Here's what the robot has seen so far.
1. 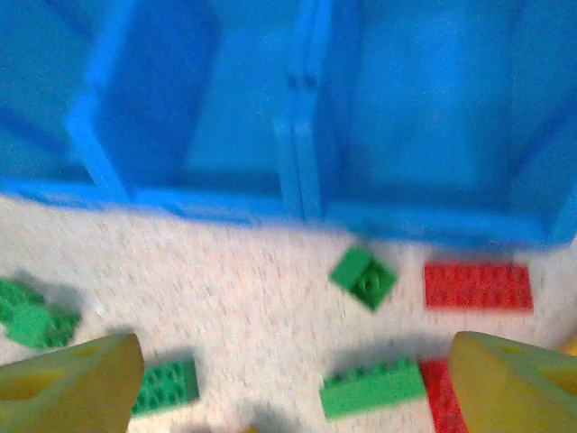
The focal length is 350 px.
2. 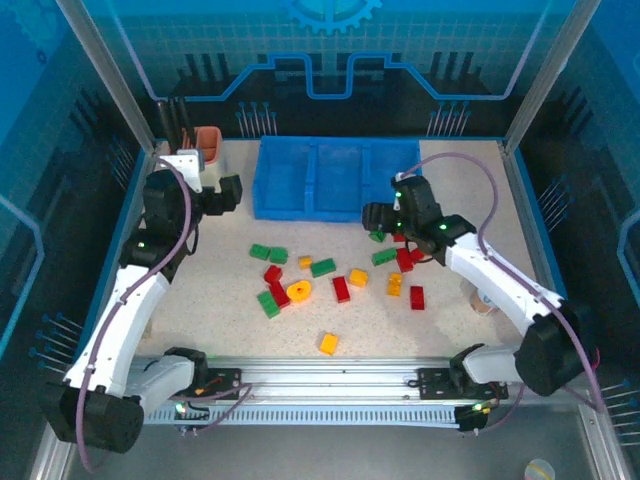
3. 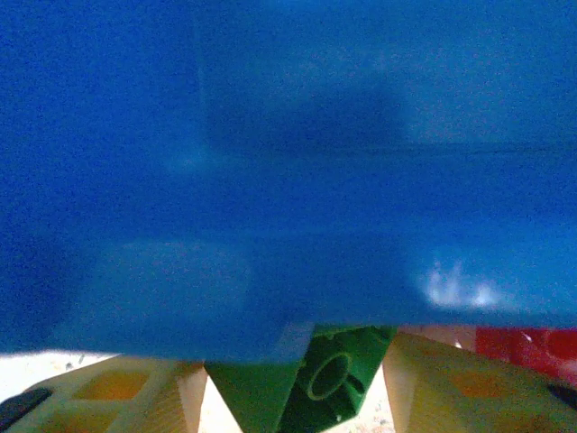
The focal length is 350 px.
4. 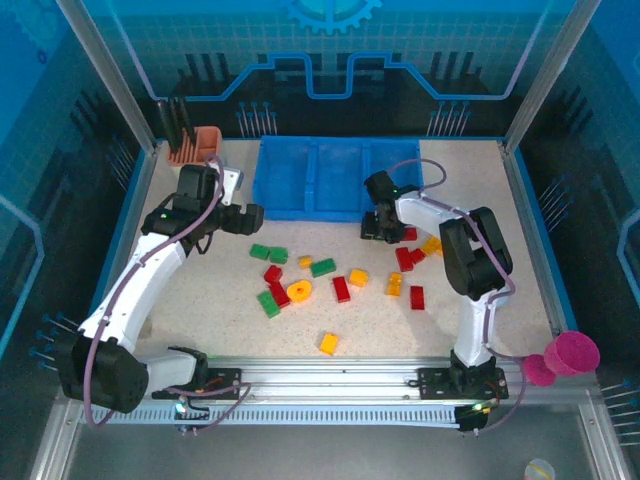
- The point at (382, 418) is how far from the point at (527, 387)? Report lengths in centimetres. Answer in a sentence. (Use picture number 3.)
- My estimate is 5.0 cm.
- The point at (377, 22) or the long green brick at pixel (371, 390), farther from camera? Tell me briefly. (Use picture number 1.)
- Farther: the point at (377, 22)
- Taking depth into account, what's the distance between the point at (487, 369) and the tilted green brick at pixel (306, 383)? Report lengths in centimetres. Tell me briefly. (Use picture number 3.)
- Around 3.7 cm, point to point.
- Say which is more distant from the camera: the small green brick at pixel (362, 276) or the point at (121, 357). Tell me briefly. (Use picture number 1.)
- Farther: the small green brick at pixel (362, 276)
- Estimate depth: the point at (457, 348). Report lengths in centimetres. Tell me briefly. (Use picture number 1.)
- Roughly 8.8 cm from the viewpoint.
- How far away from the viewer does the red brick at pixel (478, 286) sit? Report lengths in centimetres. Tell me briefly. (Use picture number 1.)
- Looks like 23.2 cm.
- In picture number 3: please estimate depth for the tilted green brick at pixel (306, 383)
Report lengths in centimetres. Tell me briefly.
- Roughly 7.4 cm.
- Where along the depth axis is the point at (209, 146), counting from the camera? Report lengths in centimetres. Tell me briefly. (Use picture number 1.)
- 33.6 cm, roughly.
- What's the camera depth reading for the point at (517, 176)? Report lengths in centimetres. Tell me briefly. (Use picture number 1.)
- 24.6 cm, roughly.
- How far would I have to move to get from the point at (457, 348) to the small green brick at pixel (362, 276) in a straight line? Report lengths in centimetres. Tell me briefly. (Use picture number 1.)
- ~16.2 cm
